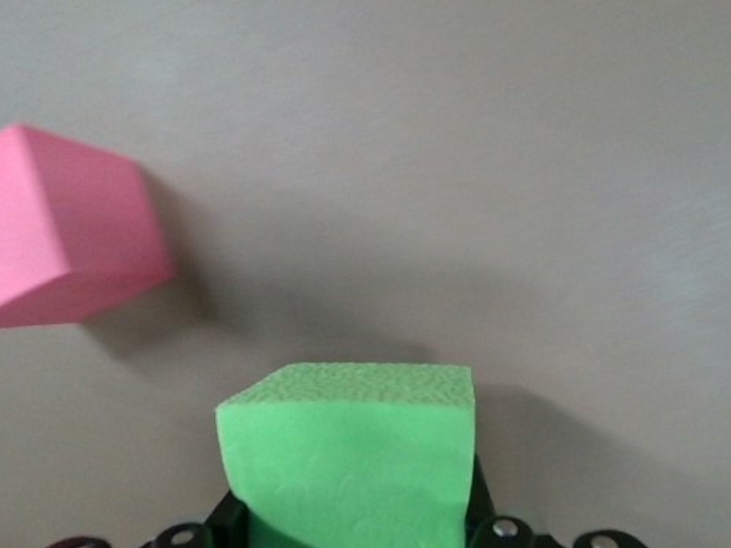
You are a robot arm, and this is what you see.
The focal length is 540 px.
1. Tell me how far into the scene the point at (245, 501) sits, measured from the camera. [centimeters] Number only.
13.1
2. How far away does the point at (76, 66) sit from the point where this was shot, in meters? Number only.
0.262
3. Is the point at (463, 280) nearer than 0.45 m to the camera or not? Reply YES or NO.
YES
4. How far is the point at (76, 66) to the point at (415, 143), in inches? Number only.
6.7
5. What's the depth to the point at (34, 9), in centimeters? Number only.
26.9
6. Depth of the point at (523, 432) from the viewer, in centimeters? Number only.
20.0
